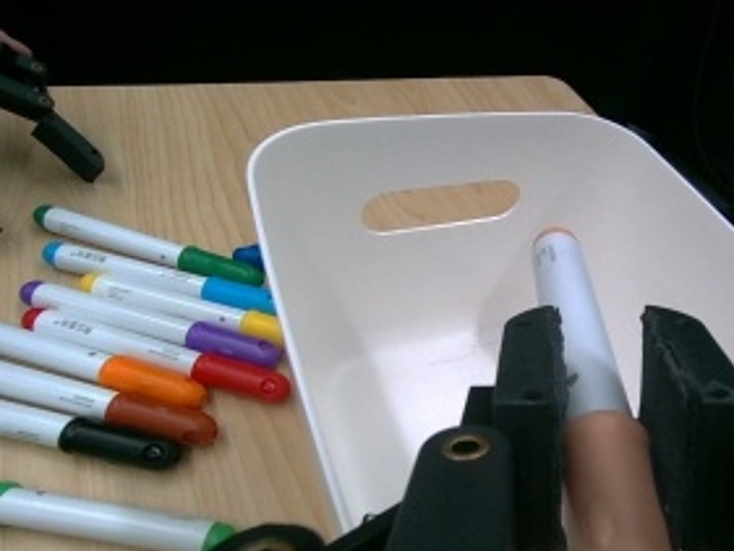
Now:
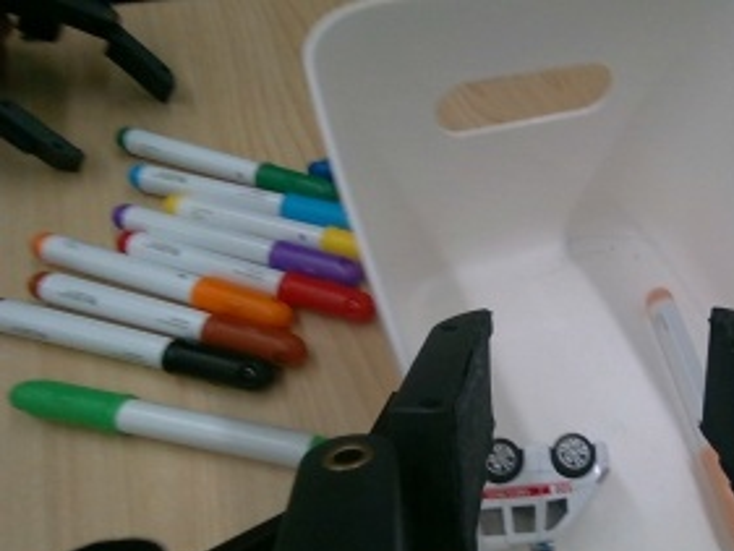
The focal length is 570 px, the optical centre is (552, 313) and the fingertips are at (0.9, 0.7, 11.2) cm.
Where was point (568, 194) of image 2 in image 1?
[479, 289]
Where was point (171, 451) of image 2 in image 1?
[57, 542]
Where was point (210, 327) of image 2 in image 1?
[116, 406]
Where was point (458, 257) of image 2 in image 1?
[374, 341]
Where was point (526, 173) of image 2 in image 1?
[441, 270]
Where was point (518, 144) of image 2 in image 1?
[435, 246]
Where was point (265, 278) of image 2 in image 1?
[180, 357]
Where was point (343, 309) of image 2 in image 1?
[258, 389]
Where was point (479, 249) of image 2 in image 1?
[395, 335]
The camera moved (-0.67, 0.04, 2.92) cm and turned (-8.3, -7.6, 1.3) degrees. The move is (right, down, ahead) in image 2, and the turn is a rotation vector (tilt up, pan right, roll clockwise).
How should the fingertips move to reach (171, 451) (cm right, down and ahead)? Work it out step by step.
Same point in image 1: (57, 542)
Lens distortion: small
Without the rotation = (57, 542) rotated by (8.3, 7.6, -1.3) degrees = (198, 443)
Disparity in x = 198 - 171 = 27 px
Pixels from centre = 198 - 552 = -354 px
Depth = (focal length * move right - pixels from centre * move ahead) / disparity = (570 * (-0.67) - (-354) * 2.92) / 27 = (-381.9 - (-1033.68)) / 27 = 651.78 / 27 = 24.1 cm
Right of the camera ≈ -16.3 cm
Down from the camera ≈ 5.9 cm
From the fingertips = (right, down, depth) - fingertips = (-16.3, 5.9, 24.1) - (0.9, 0.7, 11.2) = (-17.2, 5.2, 12.9) cm
If I closed now, would that point be between the fingertips? no
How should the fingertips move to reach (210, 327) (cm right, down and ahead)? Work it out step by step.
Same point in image 1: (116, 406)
Lens distortion: small
Without the rotation = (116, 406) rotated by (8.3, 7.6, -1.3) degrees = (231, 326)
Disparity in x = 231 - 210 = 21 px
Pixels from centre = 231 - 552 = -321 px
Depth = (focal length * move right - pixels from centre * move ahead) / disparity = (570 * (-0.67) - (-321) * 2.92) / 21 = (-381.9 - (-937.32)) / 21 = 555.42 / 21 = 26.4 cm
Right of the camera ≈ -16.0 cm
Down from the camera ≈ 0.7 cm
From the fingertips = (right, down, depth) - fingertips = (-16.0, 0.7, 26.4) - (0.9, 0.7, 11.2) = (-16.9, 0.0, 15.2) cm
If I closed now, would that point be between the fingertips? no
